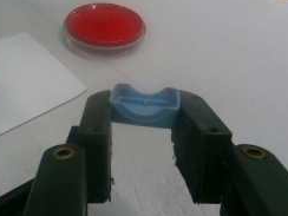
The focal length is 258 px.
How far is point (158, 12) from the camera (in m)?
0.302
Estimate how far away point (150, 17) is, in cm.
29.3
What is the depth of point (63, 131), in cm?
17.3
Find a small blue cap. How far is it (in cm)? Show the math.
Position in the image: (144, 103)
Edges: (108, 102), (180, 109)
Size in the image = sqrt((180 - 108)^2 + (109 - 102)^2) = 72 px
Physical size: about 2.3 cm
Depth = focal length * physical size / size in the image = 258 * 2.3 / 72 = 8.2 cm
